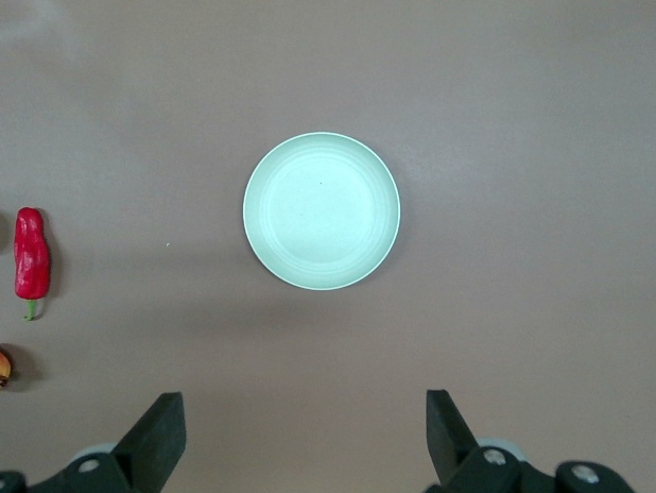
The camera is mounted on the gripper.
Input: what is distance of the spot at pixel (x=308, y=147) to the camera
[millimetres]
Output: 594 mm
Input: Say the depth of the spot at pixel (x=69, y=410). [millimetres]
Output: 660 mm
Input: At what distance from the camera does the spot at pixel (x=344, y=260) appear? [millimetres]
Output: 610 mm
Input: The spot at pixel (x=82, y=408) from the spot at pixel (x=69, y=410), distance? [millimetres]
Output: 22 mm
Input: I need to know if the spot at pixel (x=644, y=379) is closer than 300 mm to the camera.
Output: no
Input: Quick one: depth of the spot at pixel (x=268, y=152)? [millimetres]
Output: 606 mm
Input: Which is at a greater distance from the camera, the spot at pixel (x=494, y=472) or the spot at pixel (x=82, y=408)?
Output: the spot at pixel (x=82, y=408)
